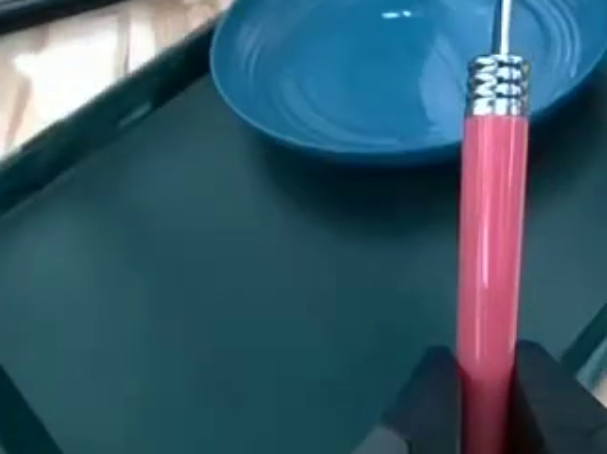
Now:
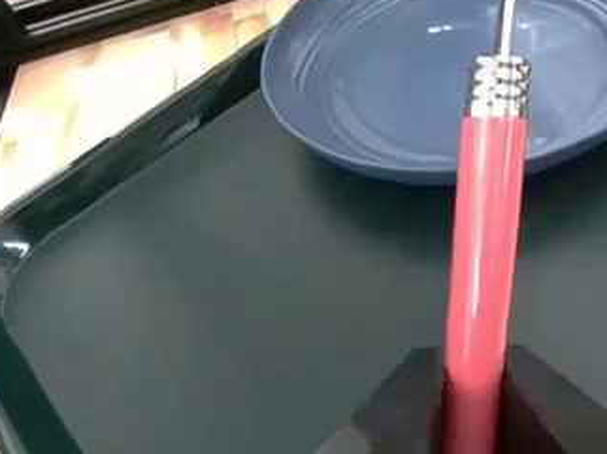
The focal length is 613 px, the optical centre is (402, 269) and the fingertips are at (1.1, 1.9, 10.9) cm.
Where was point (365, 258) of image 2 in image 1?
[314, 239]
